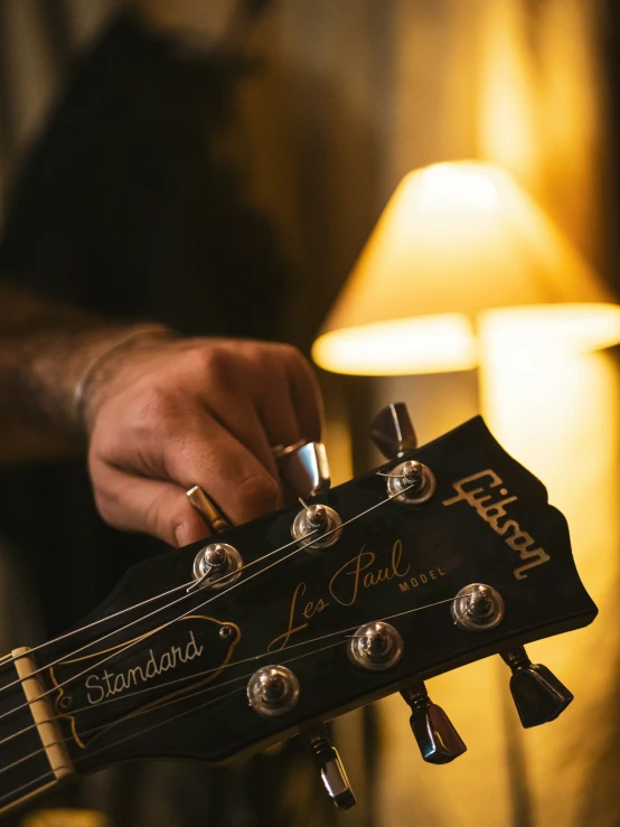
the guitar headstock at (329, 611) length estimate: 175 millimetres
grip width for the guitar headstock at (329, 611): 96 millimetres
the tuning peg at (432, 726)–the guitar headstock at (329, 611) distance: 49 millimetres
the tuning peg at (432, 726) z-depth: 395 millimetres
